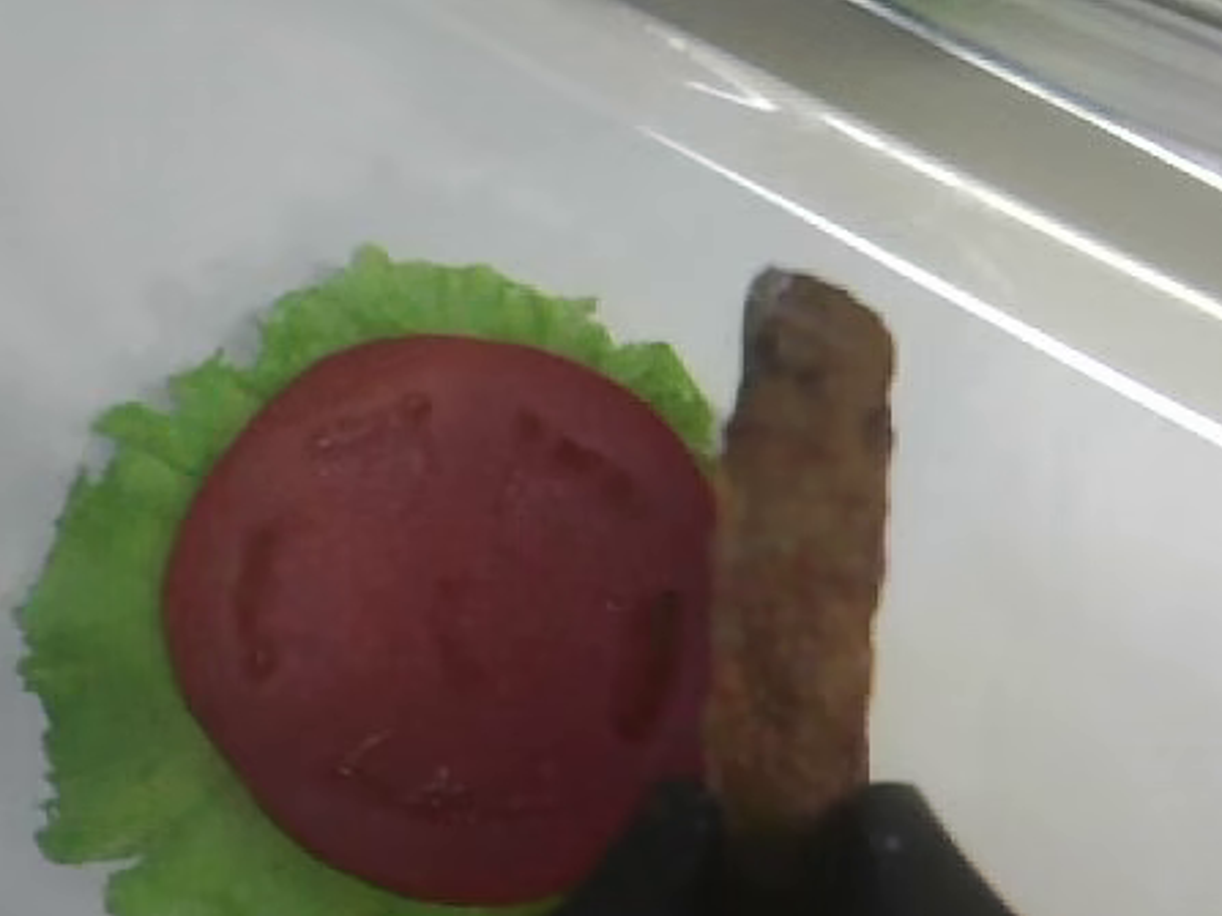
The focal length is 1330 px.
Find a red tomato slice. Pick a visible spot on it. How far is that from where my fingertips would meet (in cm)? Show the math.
Where the fingertips would meet: at (784, 882), depth ≈ 12.2 cm
Red tomato slice: at (438, 581), depth ≈ 20.0 cm
Forward = object depth − fingertip depth = 20.0 − 12.2 = 7.8 cm
Right of the fingertips ≈ -5.2 cm
Down from the fingertips ≈ -2.9 cm
Total distance = √(forward² + right² + down²) = √(7.8² + (-5.2)² + (-2.9)²) = 9.8 cm
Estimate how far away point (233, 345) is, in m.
0.206
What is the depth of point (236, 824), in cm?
21.0
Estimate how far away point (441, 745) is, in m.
0.201
